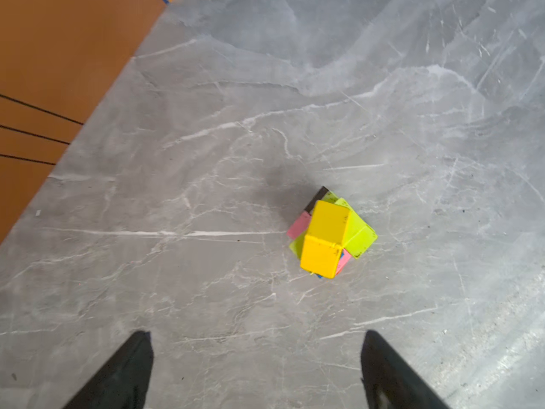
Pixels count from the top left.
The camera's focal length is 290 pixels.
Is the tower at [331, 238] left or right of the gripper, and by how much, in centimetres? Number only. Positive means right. +5.9
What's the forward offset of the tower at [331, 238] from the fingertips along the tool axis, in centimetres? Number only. 11.4
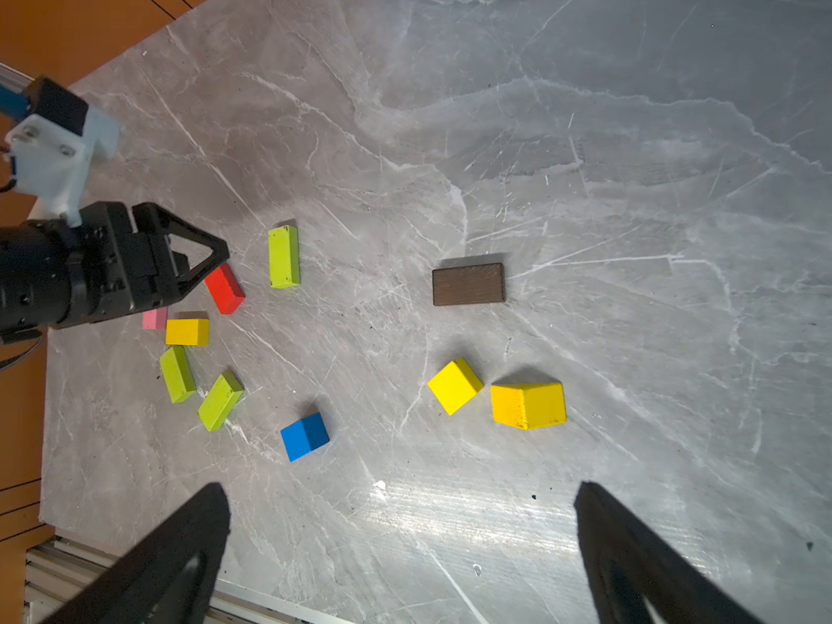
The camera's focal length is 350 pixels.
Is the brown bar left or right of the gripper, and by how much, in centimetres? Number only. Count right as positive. +6.0
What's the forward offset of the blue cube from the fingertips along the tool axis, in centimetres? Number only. 18.4
